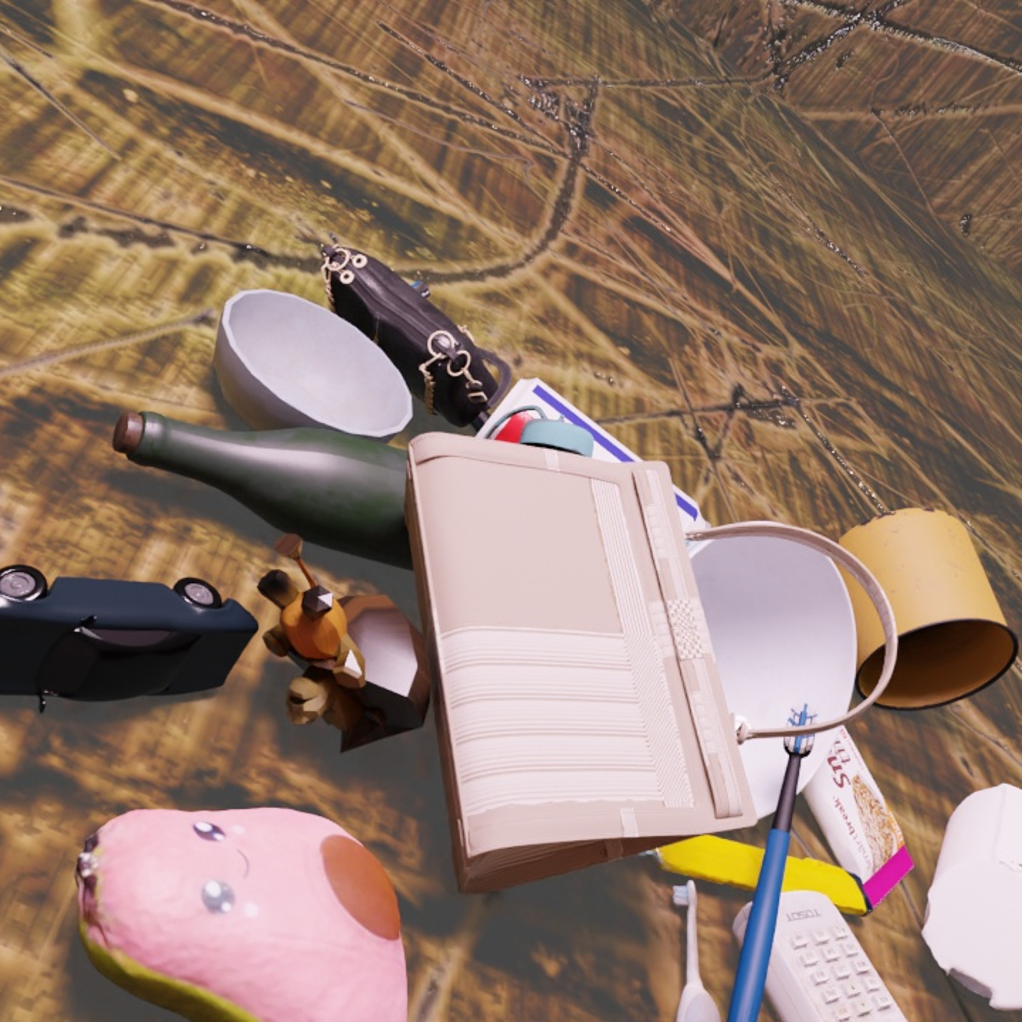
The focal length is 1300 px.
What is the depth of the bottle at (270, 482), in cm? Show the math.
Edges: (113, 431), (405, 510)
Physical size: about 13.6 cm
Size in the image = sqrt((405 - 113)^2 + (510 - 431)^2) = 302 px
Depth = focal length * physical size / size in the image = 1300 * 13.6 / 302 = 58.5 cm
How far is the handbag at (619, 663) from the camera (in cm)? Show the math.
Edges: (490, 440), (490, 892)
Physical size: about 18.7 cm
Size in the image = 892 - 440 = 452 px
Depth = focal length * physical size / size in the image = 1300 * 18.7 / 452 = 53.8 cm
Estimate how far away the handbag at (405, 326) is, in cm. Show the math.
Edges: (321, 248), (491, 408)
Physical size: about 12.9 cm
Size in the image = sqrt((491 - 321)^2 + (408 - 248)^2) = 233 px
Depth = focal length * physical size / size in the image = 1300 * 12.9 / 233 = 72.0 cm
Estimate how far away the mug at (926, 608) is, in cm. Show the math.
Edges: (925, 509), (925, 709)
Physical size: about 13.0 cm
Size in the image = 709 - 509 = 200 px
Depth = focal length * physical size / size in the image = 1300 * 13.0 / 200 = 84.5 cm
